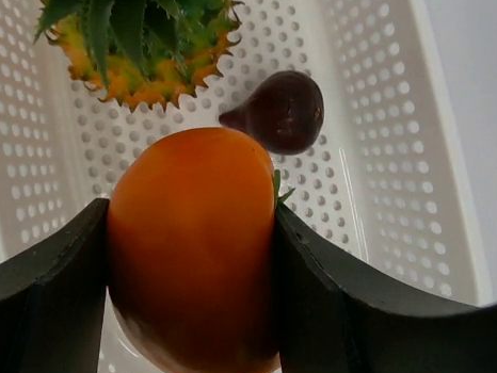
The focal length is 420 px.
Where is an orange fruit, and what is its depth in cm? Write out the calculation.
Position in the image: (192, 207)
Endpoints: (110, 261), (270, 257)
Size in the image = √((270 - 110)² + (261 - 257)²) = 160 px
Real size ≈ 4.6 cm
Depth = focal length × real size / size in the image = 420 × 4.6 / 160 = 12.1 cm
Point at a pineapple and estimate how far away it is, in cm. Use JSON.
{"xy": [137, 10], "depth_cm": 13.3}
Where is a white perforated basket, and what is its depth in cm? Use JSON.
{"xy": [334, 10], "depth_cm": 28.1}
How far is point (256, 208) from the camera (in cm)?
11.6
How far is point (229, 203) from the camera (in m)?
0.113
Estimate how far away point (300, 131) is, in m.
0.250
